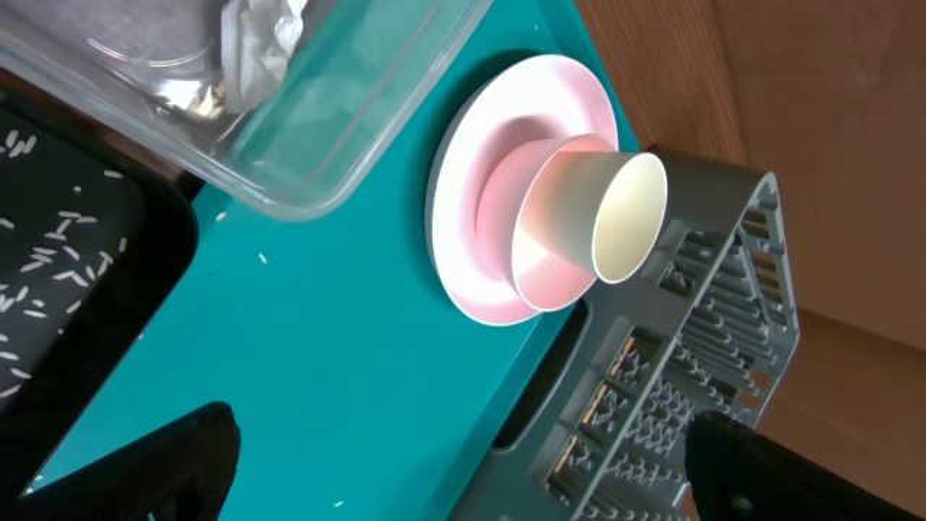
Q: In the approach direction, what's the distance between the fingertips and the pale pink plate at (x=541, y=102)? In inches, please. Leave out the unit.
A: 9.9
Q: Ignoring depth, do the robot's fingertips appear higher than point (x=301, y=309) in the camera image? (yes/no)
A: no
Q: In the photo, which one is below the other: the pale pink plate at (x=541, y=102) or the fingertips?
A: the fingertips
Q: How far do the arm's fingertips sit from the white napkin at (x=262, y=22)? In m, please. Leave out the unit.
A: 0.155
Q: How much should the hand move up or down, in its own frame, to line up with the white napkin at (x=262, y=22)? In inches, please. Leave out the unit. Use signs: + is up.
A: 3.0
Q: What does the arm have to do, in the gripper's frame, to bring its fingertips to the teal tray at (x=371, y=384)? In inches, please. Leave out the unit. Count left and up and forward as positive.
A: (2.4, -5.4, 6.7)
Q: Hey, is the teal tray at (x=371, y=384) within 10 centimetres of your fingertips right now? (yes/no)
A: no
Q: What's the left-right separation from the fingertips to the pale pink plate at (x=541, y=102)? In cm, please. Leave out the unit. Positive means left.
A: -5.1
